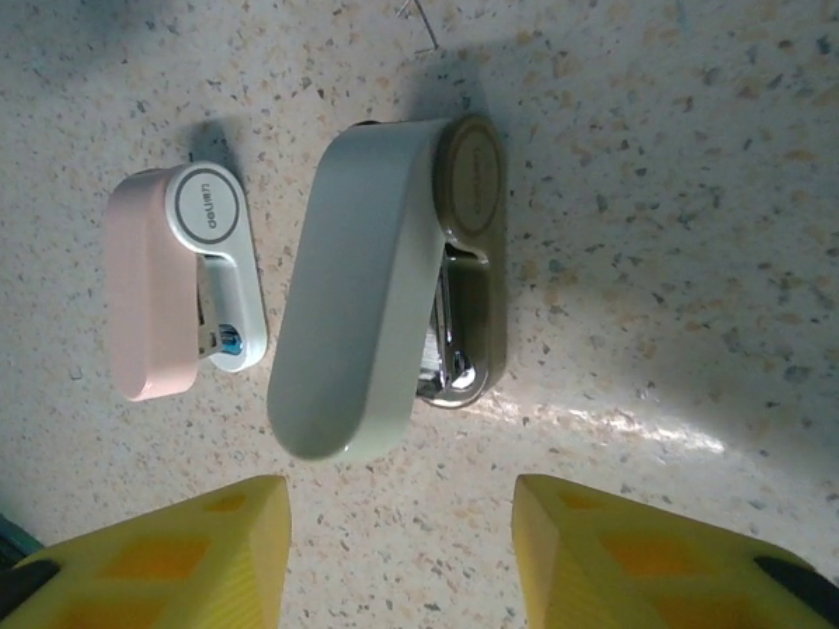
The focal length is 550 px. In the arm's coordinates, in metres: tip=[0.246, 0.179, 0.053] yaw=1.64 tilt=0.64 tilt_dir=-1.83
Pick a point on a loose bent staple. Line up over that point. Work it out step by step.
Loose bent staple: at (421, 23)
Going straight down, the gripper lands at: (511, 402)
Error right in the image ≈ -0.023 m
Error up in the image ≈ 0.084 m
Image right, in the arm's axes = (cos(yaw), sin(yaw)) = (cos(1.64), sin(1.64)) = (-0.069, 0.998)
Image up, in the arm's axes = (-sin(yaw), cos(yaw)) = (-0.998, -0.069)
Move = error right * image right + error up * image up = -0.023 * (-0.069, 0.998) + 0.084 * (-0.998, -0.069) = (-0.082, -0.029) m
New position = tip + move = (0.246, 0.179) + (-0.082, -0.029) = (0.164, 0.150) m
Length of the move = sqrt((-0.082)^2 + (-0.029)^2) = 0.087 m
Lined up before moving (within 0.02 m)? 0.087 >= 0.02, so no
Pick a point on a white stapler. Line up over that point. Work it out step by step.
White stapler: at (383, 292)
Going straight down, the gripper lands at: (511, 402)
Error right in the image ≈ -0.005 m
Error up in the image ≈ 0.034 m
Image right, in the arm's axes = (cos(yaw), sin(yaw)) = (cos(1.64), sin(1.64)) = (-0.069, 0.998)
Image up, in the arm's axes = (-sin(yaw), cos(yaw)) = (-0.998, -0.069)
Move = error right * image right + error up * image up = -0.005 * (-0.069, 0.998) + 0.034 * (-0.998, -0.069) = (-0.034, -0.007) m
New position = tip + move = (0.246, 0.179) + (-0.034, -0.007) = (0.212, 0.172) m
Length of the move = sqrt((-0.034)^2 + (-0.007)^2) = 0.035 m
Lined up before moving (within 0.02 m)? 0.035 >= 0.02, so no
